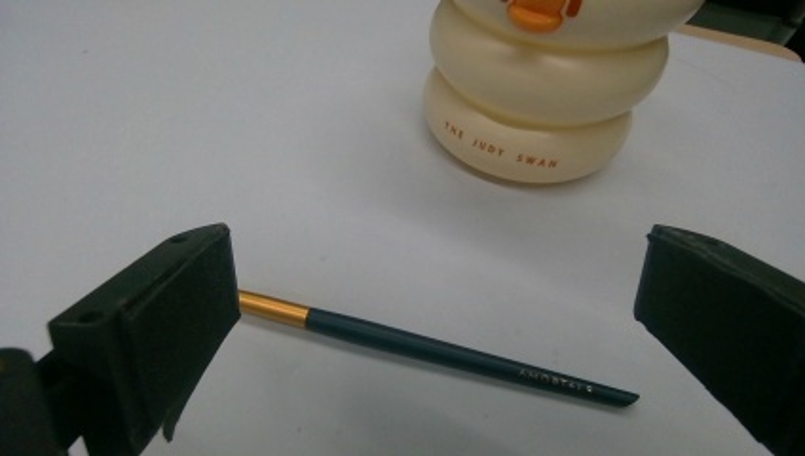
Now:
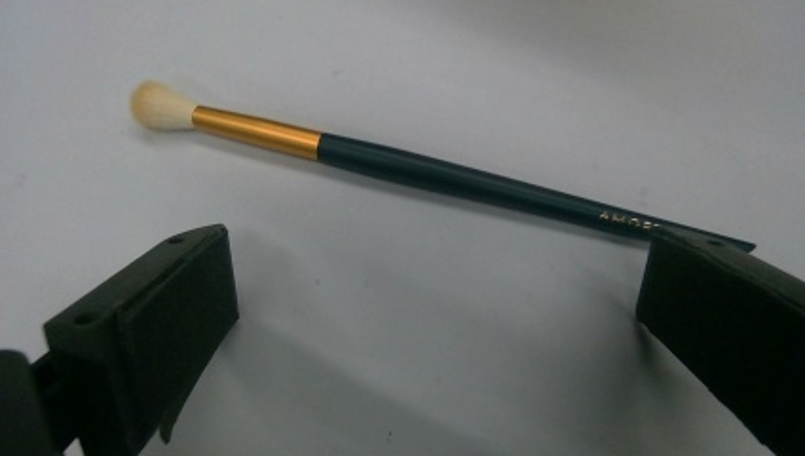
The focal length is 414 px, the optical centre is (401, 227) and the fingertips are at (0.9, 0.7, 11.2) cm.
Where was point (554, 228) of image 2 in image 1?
[487, 383]
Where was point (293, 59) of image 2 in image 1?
[291, 248]
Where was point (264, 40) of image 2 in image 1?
[270, 234]
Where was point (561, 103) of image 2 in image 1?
[489, 281]
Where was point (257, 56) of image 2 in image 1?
[264, 245]
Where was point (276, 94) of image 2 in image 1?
[276, 274]
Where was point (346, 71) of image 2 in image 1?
[331, 257]
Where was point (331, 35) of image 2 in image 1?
[321, 229]
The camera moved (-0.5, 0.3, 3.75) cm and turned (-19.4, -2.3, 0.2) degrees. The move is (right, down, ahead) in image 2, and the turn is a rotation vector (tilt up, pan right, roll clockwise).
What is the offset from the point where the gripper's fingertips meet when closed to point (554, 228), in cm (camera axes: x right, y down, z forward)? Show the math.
In image 1: (487, 383)
Lens distortion: small
Without the rotation = (487, 383) rotated by (19.4, 2.3, -0.2) degrees = (499, 236)
Shift in x = 499 - 554 = -55 px
Pixels from centre = 499 - 401 = 98 px
Depth = (focal length · move right - pixels from centre · move ahead) / shift = (414 · (-0.5) - 98 · 3.75) / (-55) = (-207 - 367.5) / (-55) = -574.5 / (-55) = 10.4 cm
Right of the camera = (x - centre x) · depth / focal length = (554 - 401) · 10.4 / 414 = 3.8 cm
Down from the camera = (y - centre y) · depth / focal length = (228 - 227) · 10.4 / 414 = 0.0 cm
From the fingertips = (right, down, depth) - fingertips = (3.8, 0.0, 10.4) - (0.9, 0.7, 11.2) = (2.9, -0.7, -0.8) cm
Between the fingers? maybe
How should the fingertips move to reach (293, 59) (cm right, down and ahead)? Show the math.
In image 1: (291, 248)
Lens distortion: small
Without the rotation = (291, 248) rotated by (19.4, 2.3, -0.2) degrees = (304, 105)
Shift in y = 105 - 59 = 46 px
Pixels from centre = 105 - 227 = -122 px
Depth = (focal length · move down - pixels from centre · move ahead) / shift = (414 · 0.3 - (-122) · 3.75) / 46 = (124.2 - (-457.5)) / 46 = 581.7 / 46 = 12.6 cm
Right of the camera = (x - centre x) · depth / focal length = (293 - 401) · 12.6 / 414 = -3.3 cm
Down from the camera = (y - centre y) · depth / focal length = (59 - 227) · 12.6 / 414 = -5.1 cm
From the fingertips = (right, down, depth) - fingertips = (-3.3, -5.1, 12.6) - (0.9, 0.7, 11.2) = (-4.2, -5.8, 1.4) cm
Between the fingers? no
